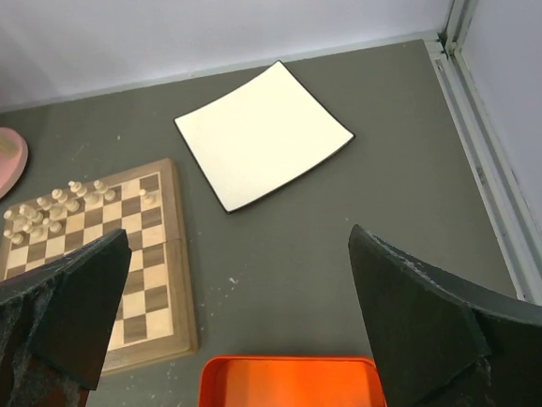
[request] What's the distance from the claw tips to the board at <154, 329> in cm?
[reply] 35.5 centimeters
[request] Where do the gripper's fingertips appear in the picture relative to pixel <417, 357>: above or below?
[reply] above
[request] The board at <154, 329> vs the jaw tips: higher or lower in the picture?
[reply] lower
